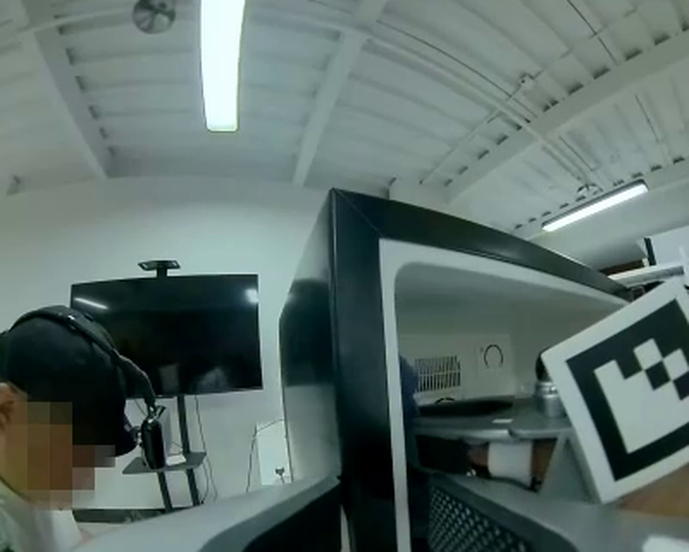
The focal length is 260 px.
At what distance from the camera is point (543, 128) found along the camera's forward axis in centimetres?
163.2

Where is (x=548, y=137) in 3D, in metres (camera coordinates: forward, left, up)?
(1.633, -1.490, 1.175)

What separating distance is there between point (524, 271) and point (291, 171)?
2546mm

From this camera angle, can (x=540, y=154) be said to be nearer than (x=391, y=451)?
No

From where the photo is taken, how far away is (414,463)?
12.3cm

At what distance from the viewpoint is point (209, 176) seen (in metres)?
2.25

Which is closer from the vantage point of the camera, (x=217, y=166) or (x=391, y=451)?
(x=391, y=451)

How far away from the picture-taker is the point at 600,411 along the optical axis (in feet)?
0.19

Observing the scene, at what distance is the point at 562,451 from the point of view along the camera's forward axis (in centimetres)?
6.4

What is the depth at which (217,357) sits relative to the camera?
1430mm

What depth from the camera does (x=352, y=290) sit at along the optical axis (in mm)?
106

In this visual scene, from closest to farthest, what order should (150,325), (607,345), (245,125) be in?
(607,345) < (150,325) < (245,125)

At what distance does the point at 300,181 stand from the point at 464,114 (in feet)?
4.83

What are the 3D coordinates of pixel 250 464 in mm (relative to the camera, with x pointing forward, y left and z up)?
(1516, 727, -1299)

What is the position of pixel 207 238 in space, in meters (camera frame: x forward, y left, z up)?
(2.069, 1.095, 0.330)

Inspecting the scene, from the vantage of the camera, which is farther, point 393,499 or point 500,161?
point 500,161

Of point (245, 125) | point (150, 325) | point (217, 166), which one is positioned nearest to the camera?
point (150, 325)

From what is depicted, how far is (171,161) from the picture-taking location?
7.050 feet

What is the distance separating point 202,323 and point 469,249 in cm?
164.6

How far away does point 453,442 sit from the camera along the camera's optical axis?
109 millimetres

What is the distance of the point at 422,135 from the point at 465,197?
93.1 centimetres

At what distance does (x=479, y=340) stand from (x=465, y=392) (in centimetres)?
8.9

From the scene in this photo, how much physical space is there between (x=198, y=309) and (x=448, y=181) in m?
2.56
